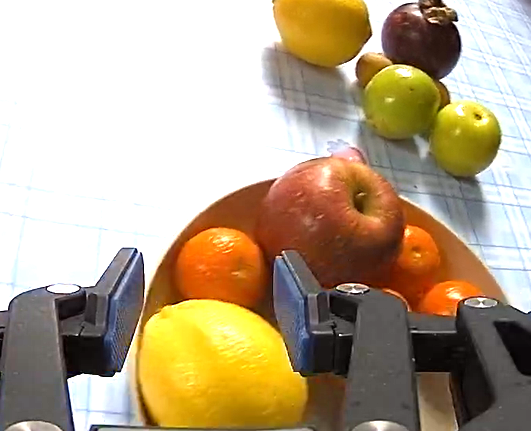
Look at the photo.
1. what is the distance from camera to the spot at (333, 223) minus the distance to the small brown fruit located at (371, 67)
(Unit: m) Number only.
-0.143
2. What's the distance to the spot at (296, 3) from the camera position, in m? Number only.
0.343
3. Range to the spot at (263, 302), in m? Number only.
0.241
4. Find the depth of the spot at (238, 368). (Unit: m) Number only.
0.187
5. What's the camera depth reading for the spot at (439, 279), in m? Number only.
0.299
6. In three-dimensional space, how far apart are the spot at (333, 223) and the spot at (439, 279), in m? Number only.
0.099
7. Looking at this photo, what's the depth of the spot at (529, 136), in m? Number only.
0.431
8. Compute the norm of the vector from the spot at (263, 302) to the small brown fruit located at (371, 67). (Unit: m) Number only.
0.198
